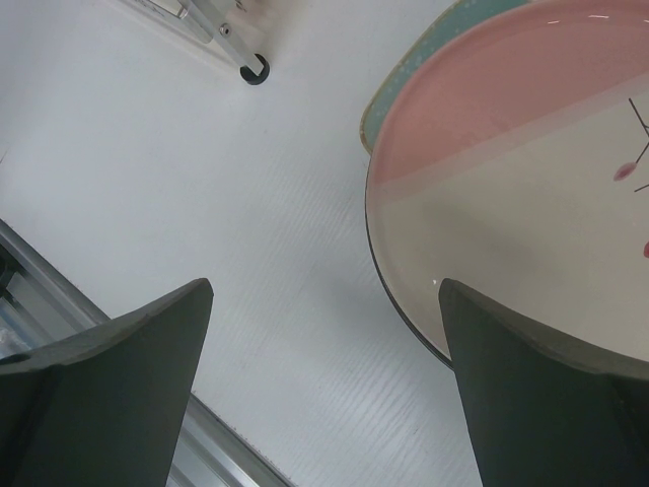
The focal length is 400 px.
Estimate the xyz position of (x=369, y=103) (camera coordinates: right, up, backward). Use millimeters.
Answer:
(30, 99, -268)

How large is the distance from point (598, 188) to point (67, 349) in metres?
0.231

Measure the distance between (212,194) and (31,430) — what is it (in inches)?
11.05

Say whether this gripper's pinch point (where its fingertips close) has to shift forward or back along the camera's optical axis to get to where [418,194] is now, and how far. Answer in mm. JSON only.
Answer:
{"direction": "forward", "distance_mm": 66}

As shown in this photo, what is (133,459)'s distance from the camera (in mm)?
94

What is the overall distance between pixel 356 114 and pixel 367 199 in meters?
0.109

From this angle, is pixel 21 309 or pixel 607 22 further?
pixel 21 309

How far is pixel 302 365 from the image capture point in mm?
294

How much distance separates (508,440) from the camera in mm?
95

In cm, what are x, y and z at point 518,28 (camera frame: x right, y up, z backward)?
(10.4, 11.9, -21.2)

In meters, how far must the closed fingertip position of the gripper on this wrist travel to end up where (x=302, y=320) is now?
0.152

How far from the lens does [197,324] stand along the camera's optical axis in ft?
0.448

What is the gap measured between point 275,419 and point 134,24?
14.79 inches

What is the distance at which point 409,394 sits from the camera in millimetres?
270

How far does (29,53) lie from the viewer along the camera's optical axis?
40.8 centimetres

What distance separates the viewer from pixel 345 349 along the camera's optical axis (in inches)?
11.24

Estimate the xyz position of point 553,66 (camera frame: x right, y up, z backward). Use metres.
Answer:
(0.121, 0.097, -0.209)

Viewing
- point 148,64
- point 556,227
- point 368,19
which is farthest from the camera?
point 148,64

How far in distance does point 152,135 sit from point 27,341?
23.3 cm

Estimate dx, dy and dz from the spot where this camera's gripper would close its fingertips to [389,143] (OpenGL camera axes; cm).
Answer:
(3.7, 7.6, -7.0)

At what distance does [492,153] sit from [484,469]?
15.7 centimetres

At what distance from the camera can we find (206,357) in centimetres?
31.9

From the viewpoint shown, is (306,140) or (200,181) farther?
(200,181)

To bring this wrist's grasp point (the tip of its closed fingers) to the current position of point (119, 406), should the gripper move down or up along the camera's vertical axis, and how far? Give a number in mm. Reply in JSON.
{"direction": "down", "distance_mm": 17}

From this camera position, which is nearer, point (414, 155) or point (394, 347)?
point (414, 155)

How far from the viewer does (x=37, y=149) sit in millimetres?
394

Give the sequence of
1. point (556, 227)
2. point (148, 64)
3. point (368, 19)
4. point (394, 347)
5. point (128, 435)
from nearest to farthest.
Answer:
point (128, 435), point (556, 227), point (394, 347), point (368, 19), point (148, 64)
